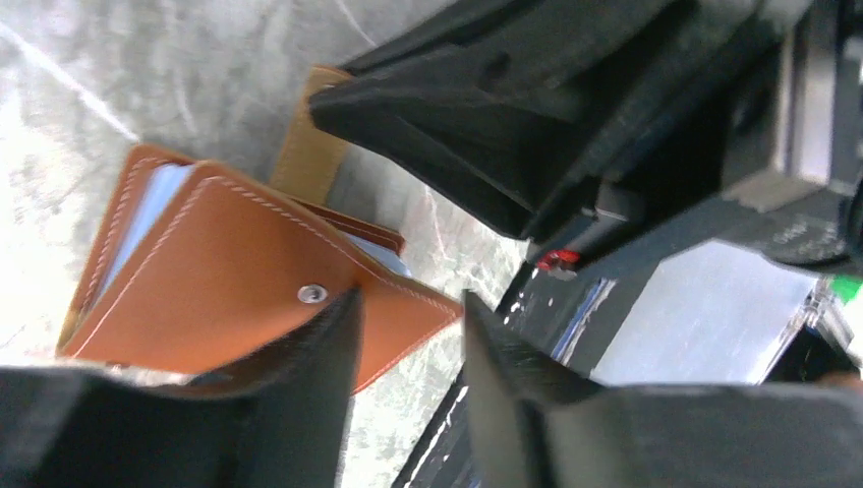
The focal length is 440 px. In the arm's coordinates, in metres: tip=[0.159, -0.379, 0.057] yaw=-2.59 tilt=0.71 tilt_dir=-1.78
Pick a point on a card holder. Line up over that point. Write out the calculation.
Card holder: at (198, 300)
Spot straight below the gripper: (408, 294)
Offset right in the picture ≈ -0.064 m
Offset up in the picture ≈ 0.007 m
Picture right, in the arm's axes = (cos(yaw), sin(yaw)) = (cos(-2.59), sin(-2.59)) = (-0.852, -0.524)
Picture up, in the arm's axes = (-sin(yaw), cos(yaw)) = (0.524, -0.852)
Move = offset right × picture right + offset up × picture up = -0.064 × (-0.852, -0.524) + 0.007 × (0.524, -0.852) = (0.058, 0.028) m
Target = tip + move = (0.159, -0.379) + (0.058, 0.028) = (0.217, -0.351) m
Distance to move = √(0.058² + 0.028²) = 0.064 m
Lined up already (within 0.02 m)? 0.064 ≥ 0.02, so no
